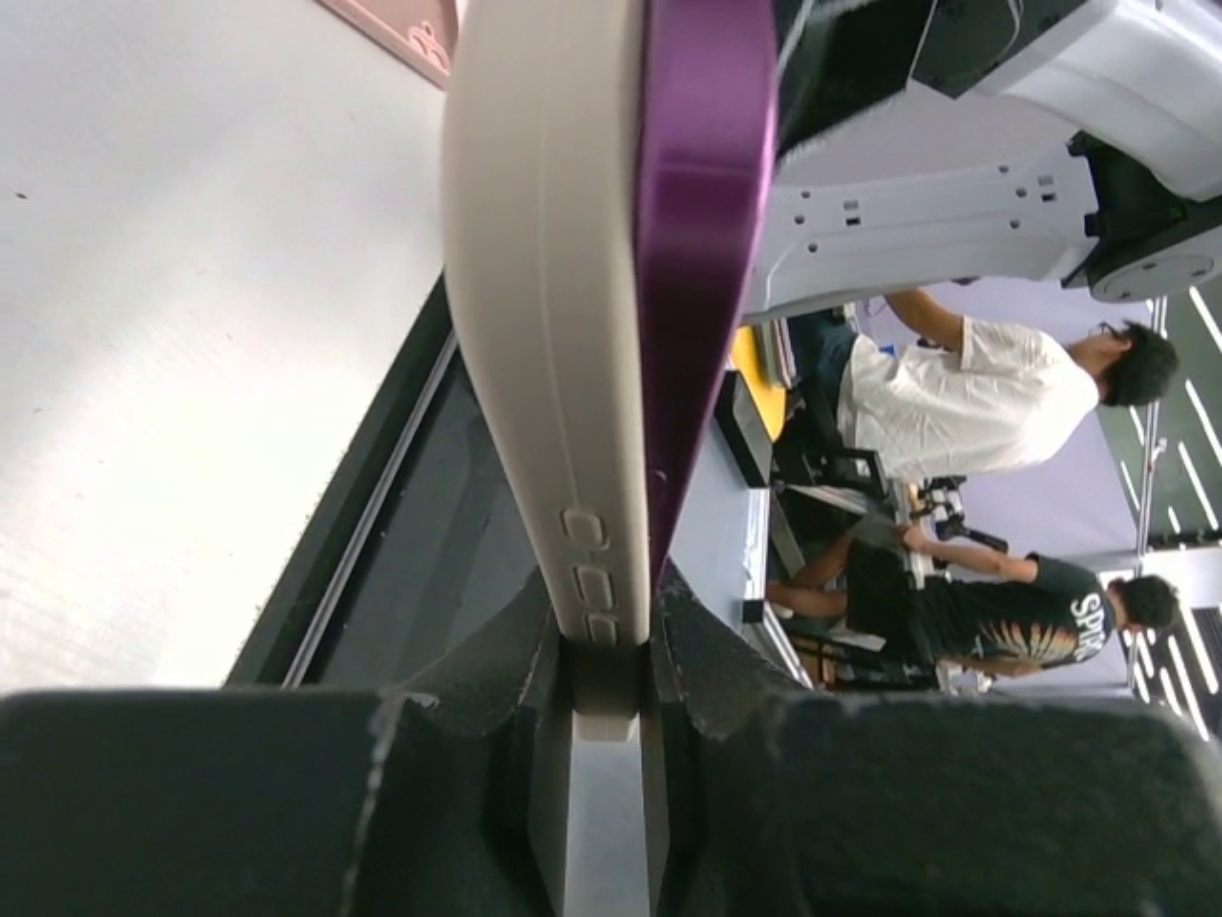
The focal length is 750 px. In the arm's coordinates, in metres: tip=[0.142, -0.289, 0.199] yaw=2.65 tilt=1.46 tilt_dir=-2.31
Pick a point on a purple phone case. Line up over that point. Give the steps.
Purple phone case: pixel (711, 48)
Where the gripper would land: (49, 633)
Offset right in the image ~ -0.096 m (as if seen from straight overhead; perspective puts the point's pixel right of the landing spot)
Offset up in the image ~ 0.001 m
Image right, in the arm's axes = (cos(yaw), sin(yaw)) = (cos(2.65), sin(2.65)) = (-0.882, 0.472)
Image up, in the arm's axes = (-sin(yaw), cos(yaw)) = (-0.472, -0.882)
Move = offset right * image right + offset up * image up = -0.096 * (-0.882, 0.472) + 0.001 * (-0.472, -0.882) = (0.084, -0.046) m
New position = tip + move = (0.142, -0.289) + (0.084, -0.046) = (0.226, -0.335) m
Distance to move = sqrt(0.084**2 + (-0.046)**2) = 0.096 m
Lined up before the move (within 0.02 m)? 0.096 >= 0.02, so no
